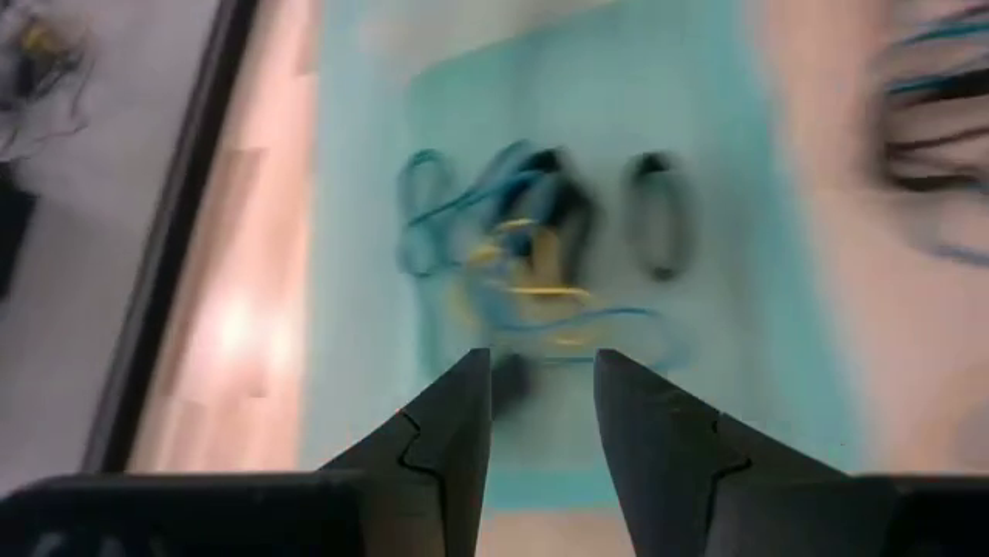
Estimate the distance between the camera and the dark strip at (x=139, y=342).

~317 mm.

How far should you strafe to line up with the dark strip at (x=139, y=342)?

Left: 241 mm.

